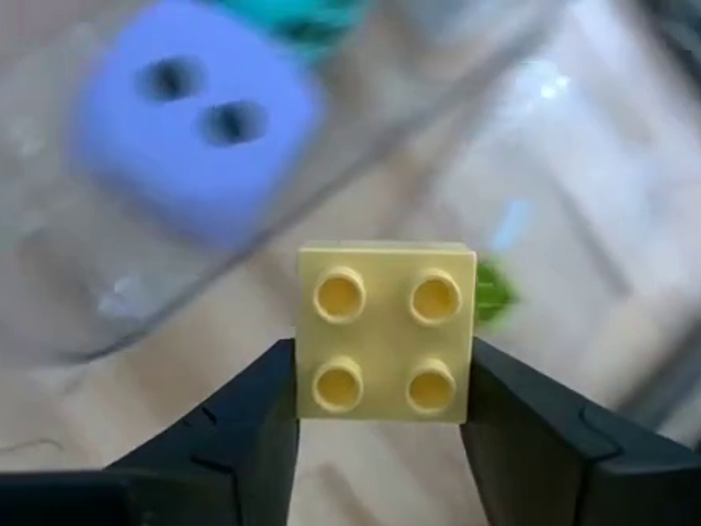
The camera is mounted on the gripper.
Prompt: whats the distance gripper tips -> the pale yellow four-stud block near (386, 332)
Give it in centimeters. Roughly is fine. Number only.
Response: 2

